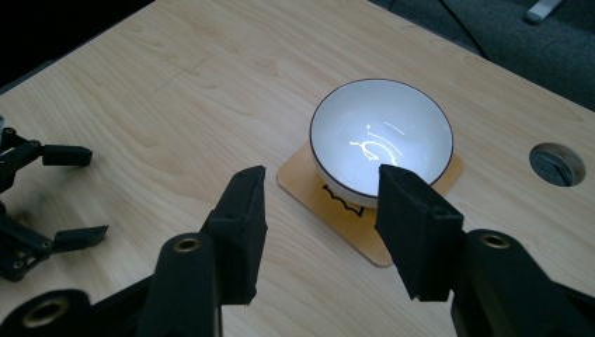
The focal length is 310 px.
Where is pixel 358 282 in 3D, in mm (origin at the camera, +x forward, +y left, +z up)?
(264, -53, -99)

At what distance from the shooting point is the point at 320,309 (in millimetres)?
256

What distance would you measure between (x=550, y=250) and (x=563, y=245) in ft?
0.043

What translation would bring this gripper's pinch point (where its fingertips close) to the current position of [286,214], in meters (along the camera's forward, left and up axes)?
(0.184, 0.019, -0.038)

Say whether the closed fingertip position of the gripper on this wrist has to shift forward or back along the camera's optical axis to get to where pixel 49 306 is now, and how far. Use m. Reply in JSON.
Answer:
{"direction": "back", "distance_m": 0.058}

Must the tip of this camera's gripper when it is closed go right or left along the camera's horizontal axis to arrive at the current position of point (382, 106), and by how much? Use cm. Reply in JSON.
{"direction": "right", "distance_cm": 6.7}

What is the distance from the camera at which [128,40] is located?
16.68 inches

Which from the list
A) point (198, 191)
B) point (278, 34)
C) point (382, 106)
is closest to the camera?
point (382, 106)

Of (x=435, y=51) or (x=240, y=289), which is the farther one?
(x=435, y=51)

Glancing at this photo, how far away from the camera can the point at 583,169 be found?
30.4 cm

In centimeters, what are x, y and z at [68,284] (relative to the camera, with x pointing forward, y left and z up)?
(28.1, 21.3, -10.8)

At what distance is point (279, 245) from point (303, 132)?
12.5 centimetres

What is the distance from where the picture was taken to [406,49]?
385mm

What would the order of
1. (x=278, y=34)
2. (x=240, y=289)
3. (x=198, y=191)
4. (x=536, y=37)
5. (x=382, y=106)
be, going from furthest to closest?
(x=536, y=37), (x=278, y=34), (x=198, y=191), (x=382, y=106), (x=240, y=289)

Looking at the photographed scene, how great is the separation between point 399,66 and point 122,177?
0.344m

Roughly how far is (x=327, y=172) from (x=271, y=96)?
160 millimetres

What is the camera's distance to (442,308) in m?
0.251

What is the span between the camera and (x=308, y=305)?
0.848ft

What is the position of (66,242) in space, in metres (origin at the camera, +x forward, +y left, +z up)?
(0.261, 0.199, -0.064)

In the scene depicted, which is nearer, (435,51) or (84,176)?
(84,176)

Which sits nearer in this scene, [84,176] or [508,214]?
[508,214]

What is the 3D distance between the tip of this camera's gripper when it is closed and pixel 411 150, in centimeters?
17.0

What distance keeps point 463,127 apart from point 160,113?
1.133ft

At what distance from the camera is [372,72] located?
0.370 meters

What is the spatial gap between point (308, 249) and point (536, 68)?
1446 millimetres

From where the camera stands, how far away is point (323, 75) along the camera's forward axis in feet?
1.224

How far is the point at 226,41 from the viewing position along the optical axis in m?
0.410
